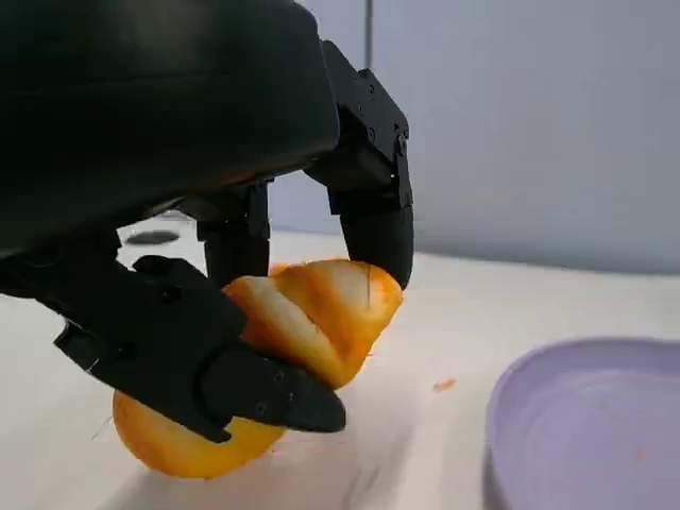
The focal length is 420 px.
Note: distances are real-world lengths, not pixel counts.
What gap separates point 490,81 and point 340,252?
0.22 metres

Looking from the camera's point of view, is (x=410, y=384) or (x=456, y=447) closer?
(x=456, y=447)

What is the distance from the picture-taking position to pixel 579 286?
14.29 inches

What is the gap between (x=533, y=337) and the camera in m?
0.27

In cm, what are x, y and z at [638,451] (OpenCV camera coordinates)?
(12.2, 8.2, 17.3)

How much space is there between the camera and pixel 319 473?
0.528 feet

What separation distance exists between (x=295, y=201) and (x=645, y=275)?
371mm

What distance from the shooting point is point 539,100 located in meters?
0.39

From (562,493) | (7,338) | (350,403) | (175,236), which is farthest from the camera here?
(175,236)

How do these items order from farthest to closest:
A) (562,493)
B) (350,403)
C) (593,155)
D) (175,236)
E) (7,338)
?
(175,236) → (593,155) → (7,338) → (350,403) → (562,493)

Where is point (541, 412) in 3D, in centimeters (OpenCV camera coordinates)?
(8.9, 7.2, 19.0)

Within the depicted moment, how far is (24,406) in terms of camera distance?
0.20 meters

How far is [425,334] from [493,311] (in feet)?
0.22

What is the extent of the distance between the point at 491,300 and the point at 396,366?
132 millimetres

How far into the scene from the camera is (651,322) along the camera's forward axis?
0.30 m

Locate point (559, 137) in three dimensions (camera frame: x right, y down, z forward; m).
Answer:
(0.202, -0.113, 0.393)

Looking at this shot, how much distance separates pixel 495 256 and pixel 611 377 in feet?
0.80

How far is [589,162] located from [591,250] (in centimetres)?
8.9

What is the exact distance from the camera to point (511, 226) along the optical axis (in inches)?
17.19

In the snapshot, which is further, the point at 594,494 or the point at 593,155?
the point at 593,155

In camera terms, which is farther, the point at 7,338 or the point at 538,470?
the point at 7,338

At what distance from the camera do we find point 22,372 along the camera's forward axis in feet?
0.73

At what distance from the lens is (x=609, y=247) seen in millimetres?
412
